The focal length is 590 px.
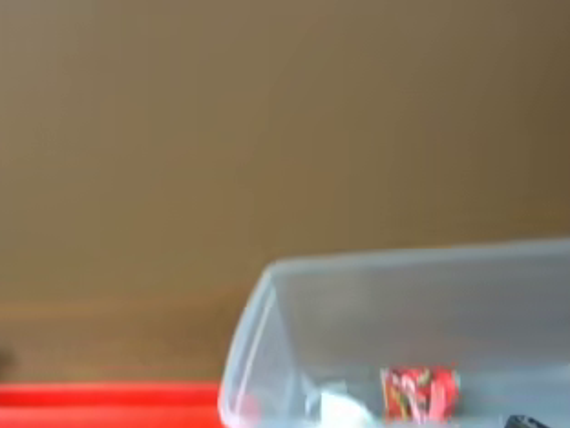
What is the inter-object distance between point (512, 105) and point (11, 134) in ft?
1.664

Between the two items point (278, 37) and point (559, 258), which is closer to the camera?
point (559, 258)

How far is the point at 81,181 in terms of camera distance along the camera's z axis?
632 millimetres

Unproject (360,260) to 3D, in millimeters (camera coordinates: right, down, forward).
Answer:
(52, 33, 428)

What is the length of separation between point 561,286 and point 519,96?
8.83 inches

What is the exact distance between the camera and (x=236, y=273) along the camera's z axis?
2.156 feet

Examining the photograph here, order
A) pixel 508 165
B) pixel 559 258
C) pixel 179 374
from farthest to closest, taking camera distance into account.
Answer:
pixel 508 165 > pixel 179 374 > pixel 559 258

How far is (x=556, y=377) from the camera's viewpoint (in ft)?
1.415

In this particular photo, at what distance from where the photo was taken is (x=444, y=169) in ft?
1.970

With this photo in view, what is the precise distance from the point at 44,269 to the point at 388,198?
400 millimetres

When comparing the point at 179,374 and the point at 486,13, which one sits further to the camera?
the point at 486,13

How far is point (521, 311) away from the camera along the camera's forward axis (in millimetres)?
422

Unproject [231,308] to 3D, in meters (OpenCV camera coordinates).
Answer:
(-0.057, 0.098, 0.614)

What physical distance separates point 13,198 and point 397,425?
20.97 inches

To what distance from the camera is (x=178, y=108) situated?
59.6 centimetres

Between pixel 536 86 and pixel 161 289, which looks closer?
pixel 536 86

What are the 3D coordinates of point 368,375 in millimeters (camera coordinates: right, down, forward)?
(61, 121, 452)

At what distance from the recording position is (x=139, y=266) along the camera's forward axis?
663 mm

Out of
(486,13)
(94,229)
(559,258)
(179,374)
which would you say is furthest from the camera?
(94,229)

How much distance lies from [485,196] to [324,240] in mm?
163

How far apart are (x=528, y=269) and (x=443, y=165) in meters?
0.205

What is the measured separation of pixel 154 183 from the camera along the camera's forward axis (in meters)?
0.627

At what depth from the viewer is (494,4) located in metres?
0.545
